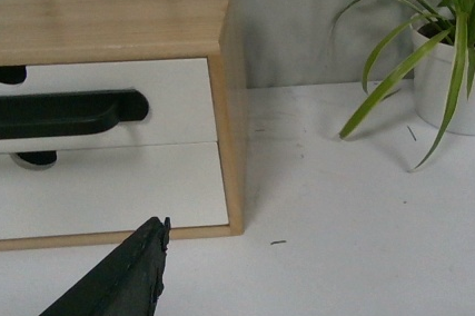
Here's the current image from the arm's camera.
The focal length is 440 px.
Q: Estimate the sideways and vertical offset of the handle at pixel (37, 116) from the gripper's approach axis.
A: 8.2 in left / 4.0 in down
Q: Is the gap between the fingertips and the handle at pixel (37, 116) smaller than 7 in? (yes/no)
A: No
